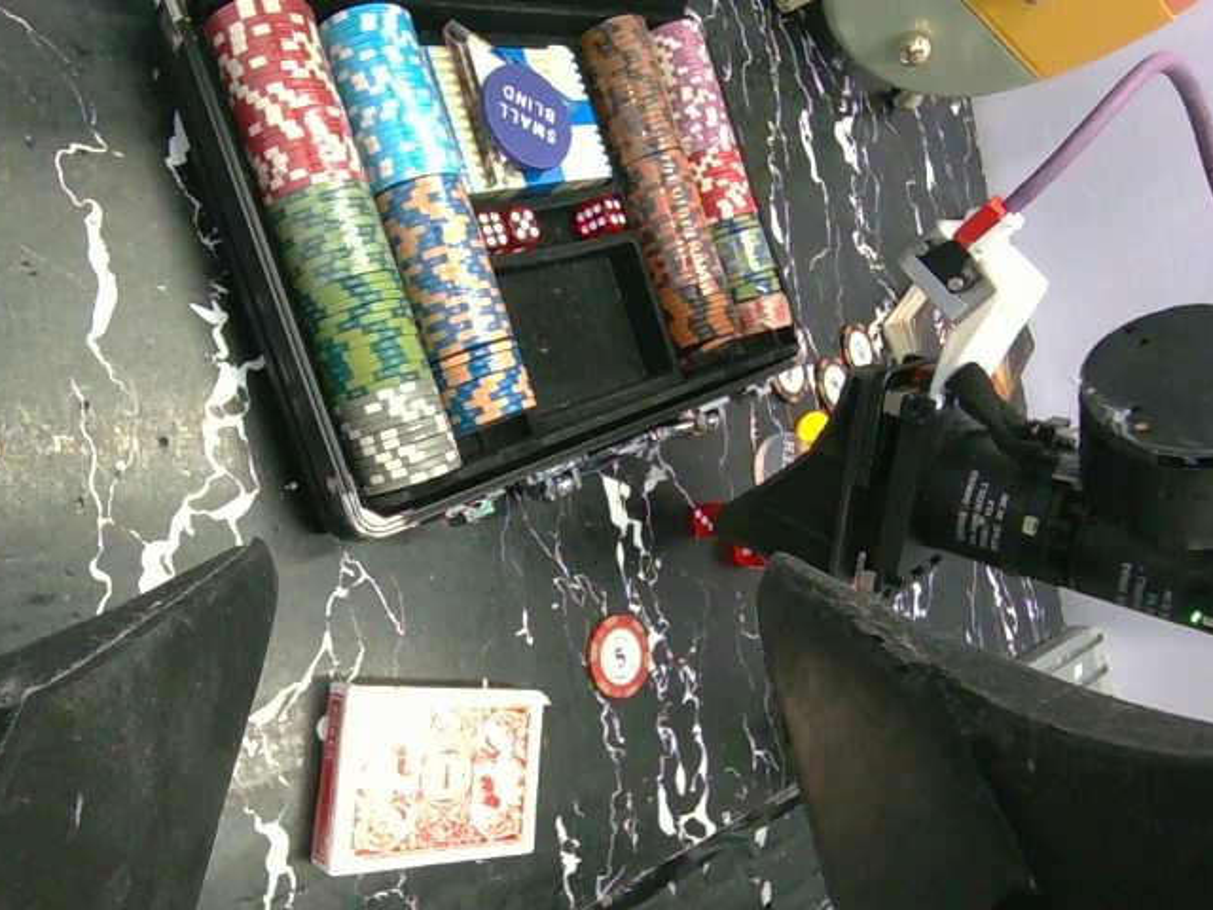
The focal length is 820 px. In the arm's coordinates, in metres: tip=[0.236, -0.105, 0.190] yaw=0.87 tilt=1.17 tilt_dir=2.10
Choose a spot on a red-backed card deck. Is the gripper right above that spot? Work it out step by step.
Red-backed card deck: pixel (433, 749)
Where the gripper would land: (199, 580)
Gap right in the picture ≈ 0.086 m
Gap up in the picture ≈ -0.063 m
Picture right, in the arm's axes = (cos(yaw), sin(yaw)) = (cos(0.87), sin(0.87)) = (0.645, 0.764)
Picture up, in the arm's axes = (-sin(yaw), cos(yaw)) = (-0.764, 0.645)
Move = gap right × picture right + gap up × picture up = 0.086 × (0.645, 0.764) + (-0.063) × (-0.764, 0.645) = (0.104, 0.025) m
Target = tip + move = (0.236, -0.105) + (0.104, 0.025) = (0.340, -0.080) m
Distance to move = √(0.104² + 0.025²) = 0.107 m
Lined up (within 0.02 m)? 0.107 ≥ 0.02, so no
